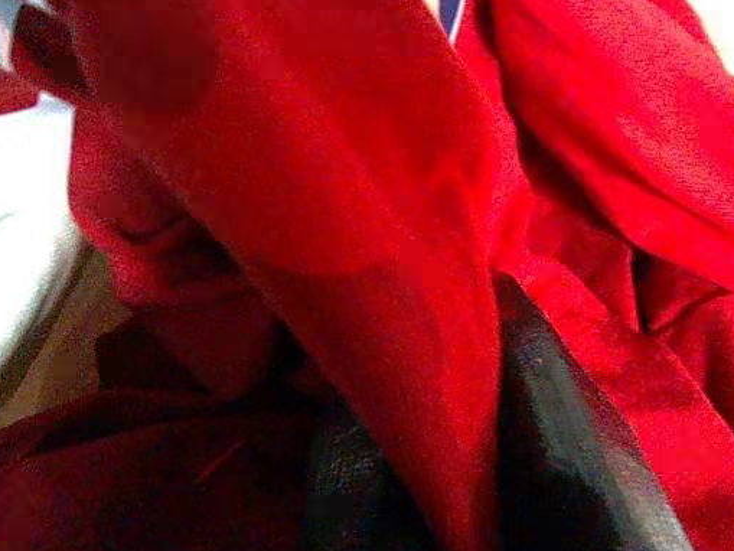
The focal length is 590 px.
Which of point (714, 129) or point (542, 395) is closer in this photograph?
point (542, 395)

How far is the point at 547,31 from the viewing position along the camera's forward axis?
101 mm

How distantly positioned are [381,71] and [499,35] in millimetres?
53

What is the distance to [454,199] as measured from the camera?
6.4 cm

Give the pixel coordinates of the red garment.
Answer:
(369, 205)

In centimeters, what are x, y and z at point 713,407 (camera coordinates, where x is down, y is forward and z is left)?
(2.4, 10.5, -6.4)

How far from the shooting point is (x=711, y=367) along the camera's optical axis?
10.9 cm

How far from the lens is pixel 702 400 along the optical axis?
9.7 centimetres

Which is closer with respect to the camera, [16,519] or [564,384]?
[564,384]

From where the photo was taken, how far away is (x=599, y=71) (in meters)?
0.10

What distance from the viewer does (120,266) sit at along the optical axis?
87 millimetres

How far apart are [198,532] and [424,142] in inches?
2.56

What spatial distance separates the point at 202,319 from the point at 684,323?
3.63 inches

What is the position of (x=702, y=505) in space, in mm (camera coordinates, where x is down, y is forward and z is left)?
(34, 84, -49)

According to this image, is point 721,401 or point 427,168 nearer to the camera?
point 427,168

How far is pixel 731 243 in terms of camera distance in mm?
107

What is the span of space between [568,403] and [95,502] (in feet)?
0.23

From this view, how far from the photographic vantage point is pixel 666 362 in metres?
0.10
